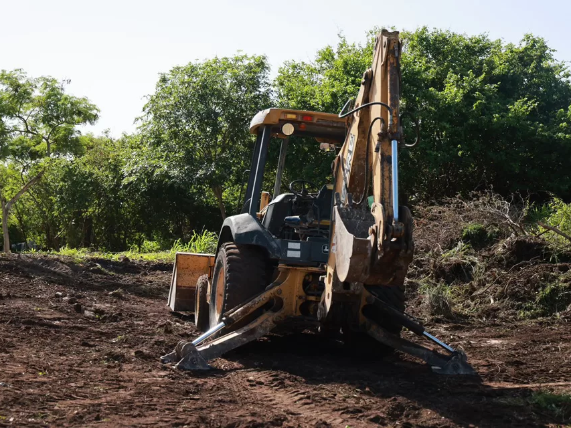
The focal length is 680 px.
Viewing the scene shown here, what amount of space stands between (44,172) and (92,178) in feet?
14.1

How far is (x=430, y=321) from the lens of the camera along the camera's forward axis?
9.58 meters

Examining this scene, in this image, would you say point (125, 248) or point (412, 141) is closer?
point (412, 141)

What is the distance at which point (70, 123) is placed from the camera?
23.6 meters

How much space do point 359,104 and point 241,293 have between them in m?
2.12

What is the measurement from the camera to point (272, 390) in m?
5.29

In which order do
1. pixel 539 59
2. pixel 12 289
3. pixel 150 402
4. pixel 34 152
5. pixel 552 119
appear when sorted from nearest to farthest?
pixel 150 402, pixel 12 289, pixel 552 119, pixel 539 59, pixel 34 152

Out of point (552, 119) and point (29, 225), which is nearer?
point (552, 119)

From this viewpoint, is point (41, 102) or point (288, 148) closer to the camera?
point (288, 148)

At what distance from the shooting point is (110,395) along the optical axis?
4.91 metres

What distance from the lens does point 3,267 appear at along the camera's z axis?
12.7 m

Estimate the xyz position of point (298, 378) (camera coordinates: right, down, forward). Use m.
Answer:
(0.11, 1.36, 5.64)

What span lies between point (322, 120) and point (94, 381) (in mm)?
3524

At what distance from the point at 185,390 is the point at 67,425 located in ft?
4.00

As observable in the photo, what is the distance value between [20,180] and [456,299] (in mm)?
24092

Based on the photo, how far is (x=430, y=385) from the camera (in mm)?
5597

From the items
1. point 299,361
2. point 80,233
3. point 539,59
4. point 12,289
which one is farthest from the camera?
point 80,233

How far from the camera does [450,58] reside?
20308 mm

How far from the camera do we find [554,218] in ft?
38.6

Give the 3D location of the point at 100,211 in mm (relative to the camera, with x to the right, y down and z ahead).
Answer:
(-8251, -104, 30444)

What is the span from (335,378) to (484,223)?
699 centimetres

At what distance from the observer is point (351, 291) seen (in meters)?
5.77

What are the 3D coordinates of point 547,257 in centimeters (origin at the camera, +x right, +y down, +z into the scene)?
(401, 67, 1035)
